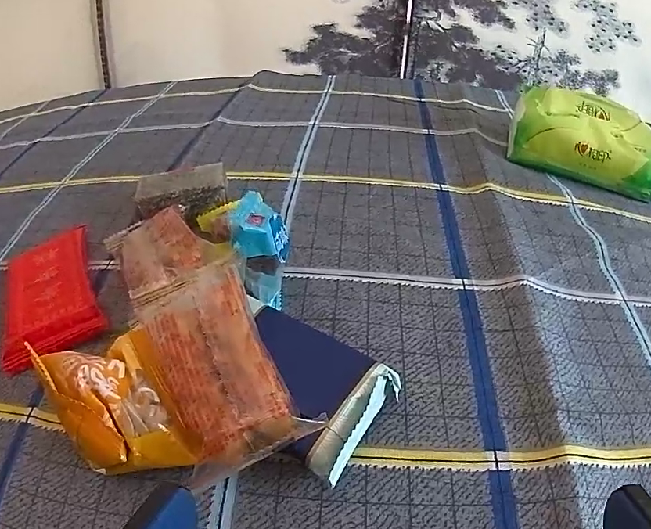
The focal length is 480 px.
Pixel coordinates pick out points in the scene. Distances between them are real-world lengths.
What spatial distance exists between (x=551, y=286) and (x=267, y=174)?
0.707ft

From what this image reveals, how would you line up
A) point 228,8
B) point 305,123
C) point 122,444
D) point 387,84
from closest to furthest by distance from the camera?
point 122,444 < point 305,123 < point 387,84 < point 228,8

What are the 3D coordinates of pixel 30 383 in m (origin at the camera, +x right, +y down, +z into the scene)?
(-0.149, 0.051, 0.203)

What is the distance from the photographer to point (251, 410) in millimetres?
156

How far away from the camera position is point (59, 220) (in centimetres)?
32.3

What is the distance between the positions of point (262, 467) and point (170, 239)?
127 millimetres

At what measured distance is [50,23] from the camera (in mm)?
673

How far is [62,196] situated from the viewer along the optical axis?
13.92 inches

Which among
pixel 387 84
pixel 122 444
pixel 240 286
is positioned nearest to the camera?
pixel 122 444

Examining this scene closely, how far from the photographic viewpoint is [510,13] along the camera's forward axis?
0.632m

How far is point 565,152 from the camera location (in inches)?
13.94

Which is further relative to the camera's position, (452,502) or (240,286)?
(240,286)

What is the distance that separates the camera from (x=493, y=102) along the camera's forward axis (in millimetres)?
522

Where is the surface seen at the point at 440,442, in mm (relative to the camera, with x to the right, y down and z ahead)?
(45, 70, 178)

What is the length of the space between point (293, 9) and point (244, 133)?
0.356m

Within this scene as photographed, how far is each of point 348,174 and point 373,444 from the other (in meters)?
0.227

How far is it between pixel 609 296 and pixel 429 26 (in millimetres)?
556

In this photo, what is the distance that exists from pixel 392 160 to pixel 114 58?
1.990 feet

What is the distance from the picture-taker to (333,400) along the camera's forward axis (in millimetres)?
177

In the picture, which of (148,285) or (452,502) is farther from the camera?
(148,285)

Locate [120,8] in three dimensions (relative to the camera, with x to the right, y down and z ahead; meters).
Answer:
(-0.347, -0.430, 0.666)

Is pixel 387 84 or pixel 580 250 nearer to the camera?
pixel 580 250

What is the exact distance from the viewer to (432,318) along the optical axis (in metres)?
0.236
